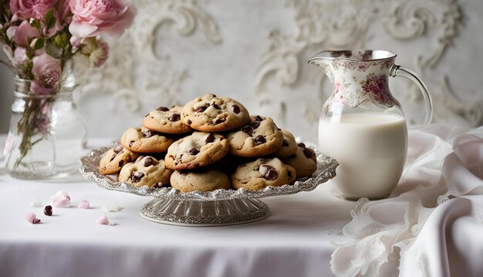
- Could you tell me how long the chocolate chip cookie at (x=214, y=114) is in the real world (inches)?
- 2.9 in.
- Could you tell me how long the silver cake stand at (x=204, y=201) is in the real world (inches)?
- 10.9 in.
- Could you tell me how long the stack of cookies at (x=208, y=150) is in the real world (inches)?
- 8.7 in.
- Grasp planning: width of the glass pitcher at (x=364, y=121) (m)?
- 0.130 m.
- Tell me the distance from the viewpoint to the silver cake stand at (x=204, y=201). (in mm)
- 1069 mm.
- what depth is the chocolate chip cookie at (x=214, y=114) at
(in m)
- 1.065 m.
